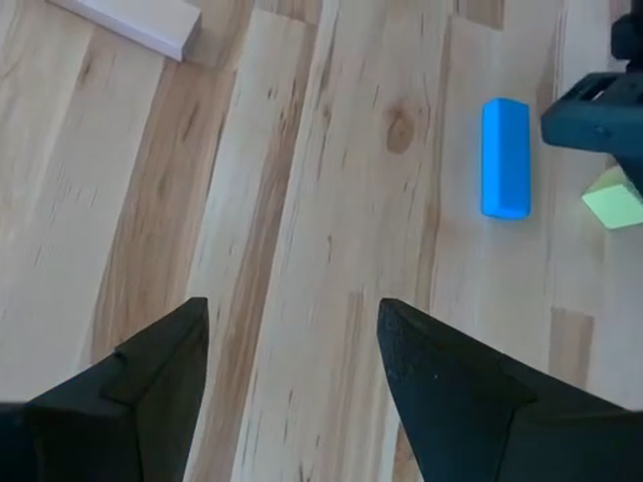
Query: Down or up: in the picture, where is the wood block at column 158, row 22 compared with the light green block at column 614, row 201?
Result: up
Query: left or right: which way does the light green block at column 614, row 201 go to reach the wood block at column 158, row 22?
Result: left
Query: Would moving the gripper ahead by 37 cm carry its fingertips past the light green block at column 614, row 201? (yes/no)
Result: yes
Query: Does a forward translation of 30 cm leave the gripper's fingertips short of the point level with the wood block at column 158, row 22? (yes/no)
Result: no
